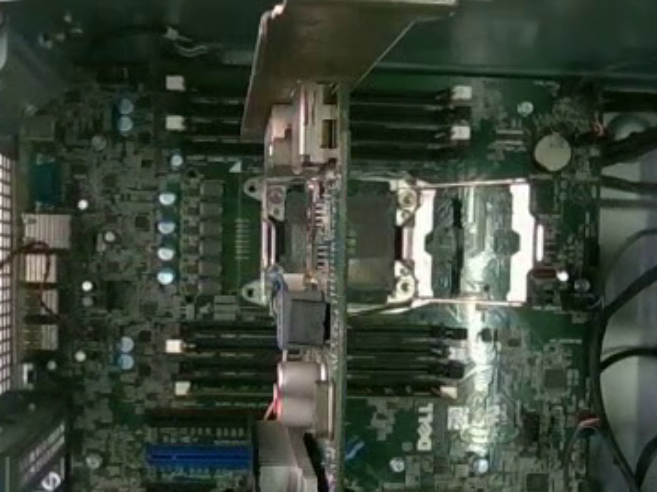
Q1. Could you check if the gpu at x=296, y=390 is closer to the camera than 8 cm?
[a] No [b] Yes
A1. a

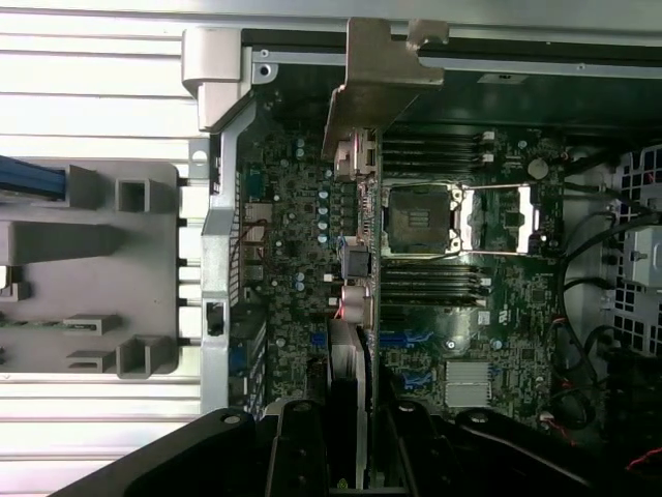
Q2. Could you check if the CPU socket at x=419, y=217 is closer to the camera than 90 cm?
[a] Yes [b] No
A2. a

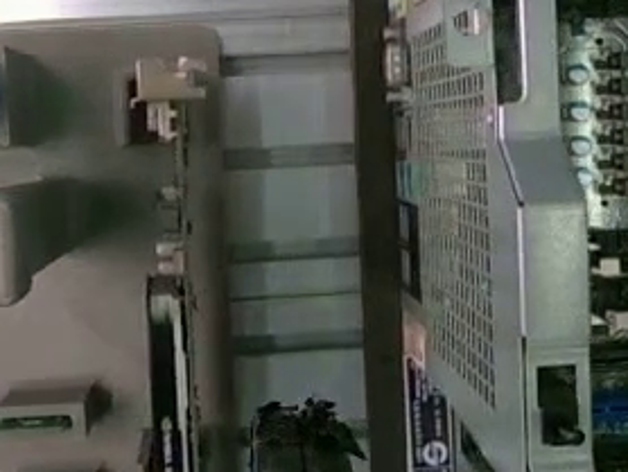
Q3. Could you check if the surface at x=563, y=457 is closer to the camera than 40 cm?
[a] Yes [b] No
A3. a

